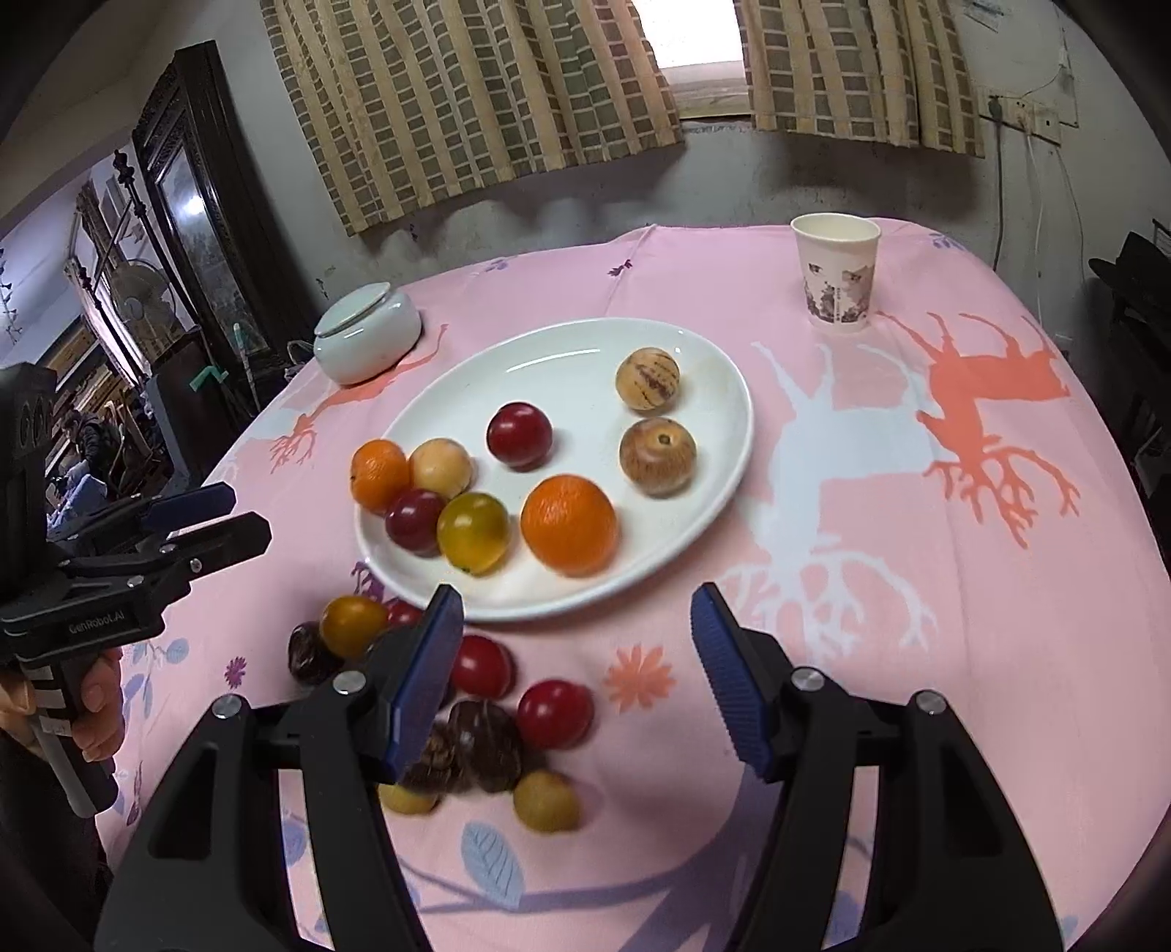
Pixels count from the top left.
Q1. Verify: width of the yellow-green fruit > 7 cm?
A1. no

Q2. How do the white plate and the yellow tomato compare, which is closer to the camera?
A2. the yellow tomato

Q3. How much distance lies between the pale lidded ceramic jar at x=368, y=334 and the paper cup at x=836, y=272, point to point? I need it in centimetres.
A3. 46.0 cm

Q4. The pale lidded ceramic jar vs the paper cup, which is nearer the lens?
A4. the paper cup

